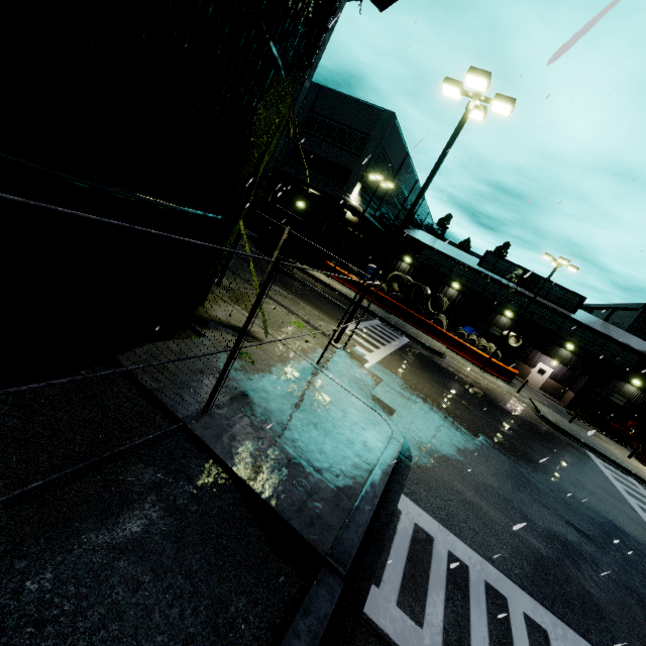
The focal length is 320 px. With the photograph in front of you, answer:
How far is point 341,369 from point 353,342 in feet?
14.7

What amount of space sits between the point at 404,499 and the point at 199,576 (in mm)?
4360

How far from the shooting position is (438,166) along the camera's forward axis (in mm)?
11234

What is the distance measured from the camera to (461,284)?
115 feet

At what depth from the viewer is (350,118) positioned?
96.6 ft

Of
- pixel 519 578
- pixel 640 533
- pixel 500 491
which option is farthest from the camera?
pixel 640 533

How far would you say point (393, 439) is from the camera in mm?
8078

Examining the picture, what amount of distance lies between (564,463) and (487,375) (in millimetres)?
11171

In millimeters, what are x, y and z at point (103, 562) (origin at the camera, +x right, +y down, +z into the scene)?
(-2176, 2376, 3201)

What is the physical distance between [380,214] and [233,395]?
36.2m

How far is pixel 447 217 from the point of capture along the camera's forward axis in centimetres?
6056

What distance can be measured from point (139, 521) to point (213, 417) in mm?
2030

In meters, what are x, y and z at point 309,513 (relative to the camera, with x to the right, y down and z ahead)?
(-0.20, 2.83, 4.80)

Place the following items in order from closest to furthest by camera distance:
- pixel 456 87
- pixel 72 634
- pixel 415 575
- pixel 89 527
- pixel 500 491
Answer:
pixel 72 634, pixel 89 527, pixel 415 575, pixel 500 491, pixel 456 87

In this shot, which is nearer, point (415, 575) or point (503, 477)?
point (415, 575)

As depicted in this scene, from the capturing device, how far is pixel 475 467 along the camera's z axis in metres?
9.70

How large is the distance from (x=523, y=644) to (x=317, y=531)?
3705 millimetres

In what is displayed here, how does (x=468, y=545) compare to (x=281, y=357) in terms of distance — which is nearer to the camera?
(x=468, y=545)

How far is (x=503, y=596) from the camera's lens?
561 cm

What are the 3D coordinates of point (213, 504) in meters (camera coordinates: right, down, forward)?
(-1.48, 2.45, 4.36)

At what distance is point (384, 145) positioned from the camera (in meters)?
29.9

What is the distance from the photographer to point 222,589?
12.3ft

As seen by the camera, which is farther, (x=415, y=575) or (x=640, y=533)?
(x=640, y=533)
